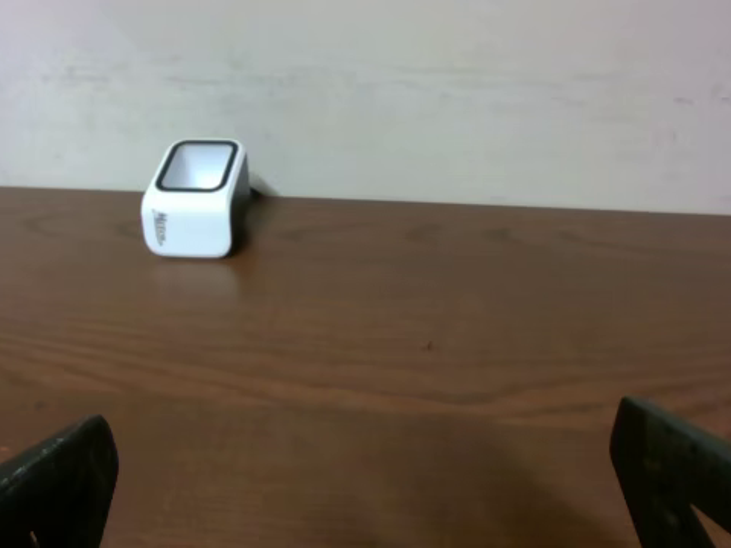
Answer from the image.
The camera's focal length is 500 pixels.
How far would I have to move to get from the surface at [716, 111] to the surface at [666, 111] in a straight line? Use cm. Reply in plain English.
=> Straight-line distance, the surface at [716, 111] to the surface at [666, 111]: 5 centimetres.
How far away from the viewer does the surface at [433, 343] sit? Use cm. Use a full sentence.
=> The camera sees the surface at [433, 343] at a depth of 37 centimetres.
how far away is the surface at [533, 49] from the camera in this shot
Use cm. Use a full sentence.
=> The surface at [533, 49] sits 50 centimetres from the camera.
